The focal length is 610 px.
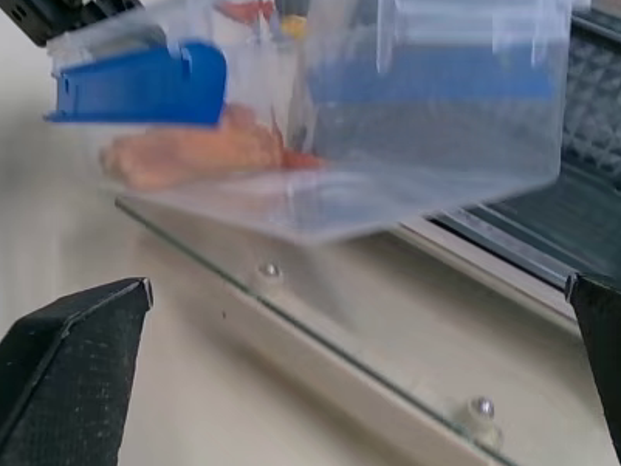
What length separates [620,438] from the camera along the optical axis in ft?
0.272

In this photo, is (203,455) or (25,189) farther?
(25,189)

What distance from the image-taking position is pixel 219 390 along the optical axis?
0.830 ft

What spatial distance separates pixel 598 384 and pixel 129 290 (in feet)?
0.239

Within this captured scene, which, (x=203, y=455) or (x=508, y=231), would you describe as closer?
(x=203, y=455)

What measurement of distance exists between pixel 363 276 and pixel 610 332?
0.847 ft

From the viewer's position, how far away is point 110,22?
247 mm

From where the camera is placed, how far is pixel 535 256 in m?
0.378

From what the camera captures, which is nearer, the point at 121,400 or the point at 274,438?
the point at 121,400

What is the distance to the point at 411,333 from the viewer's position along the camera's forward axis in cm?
30.9

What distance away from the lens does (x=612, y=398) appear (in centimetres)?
8.5

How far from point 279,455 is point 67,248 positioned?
155 millimetres

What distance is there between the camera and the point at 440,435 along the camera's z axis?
0.788 ft

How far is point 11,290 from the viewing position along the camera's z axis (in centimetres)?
27.7

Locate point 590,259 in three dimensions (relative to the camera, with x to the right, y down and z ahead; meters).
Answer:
(0.182, 0.017, 0.387)

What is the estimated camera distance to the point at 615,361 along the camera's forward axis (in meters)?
0.085

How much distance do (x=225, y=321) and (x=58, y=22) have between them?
0.153m

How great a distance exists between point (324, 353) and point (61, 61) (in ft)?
0.551

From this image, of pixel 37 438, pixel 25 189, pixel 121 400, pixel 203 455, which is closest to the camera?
pixel 37 438

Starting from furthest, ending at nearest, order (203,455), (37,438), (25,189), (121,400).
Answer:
(25,189), (203,455), (121,400), (37,438)

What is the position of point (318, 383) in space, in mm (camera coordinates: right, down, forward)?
(3, 65, 261)

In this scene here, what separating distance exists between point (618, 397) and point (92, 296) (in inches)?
2.98

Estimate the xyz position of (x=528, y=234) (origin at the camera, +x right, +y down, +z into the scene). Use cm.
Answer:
(14.2, 0.1, 39.2)
